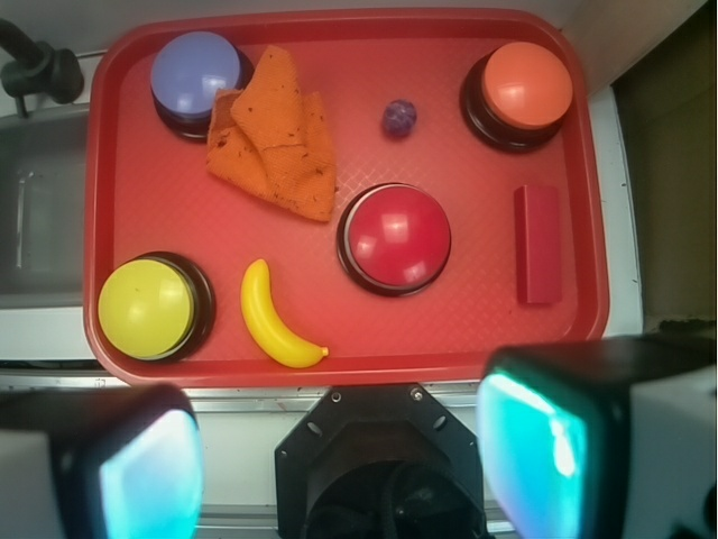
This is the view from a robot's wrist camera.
<question>Estimate the distance between the camera and the tiny dark purple ball at (398, 119). Give it in inches. Just the number.</question>
<answer>11.0</answer>
<question>Let me know the depth of pixel (518, 261). Give it in inches. Just the number.</question>
<answer>11.4</answer>
<question>Determine whether the red tray at (449, 338) is positioned at a distance of less than 30 inches from the camera. Return a boolean.</question>
<answer>true</answer>
<question>Could you estimate how far the pale purple button at (196, 71) is from the camera? Give it in inches. Just the number.</question>
<answer>10.8</answer>
<question>Say whether pixel (251, 434) is located less than 20 inches from the camera that shot this. Return a boolean.</question>
<answer>true</answer>
<question>So how far away from us is pixel (306, 39) in this picture? Give it in inches. Just the number.</question>
<answer>12.2</answer>
<question>How far from the camera would you say pixel (313, 257) is? Give it in inches. Just the number.</question>
<answer>11.5</answer>
<question>What is the depth value of pixel (359, 393)? Give it in inches. Just the number.</question>
<answer>10.5</answer>
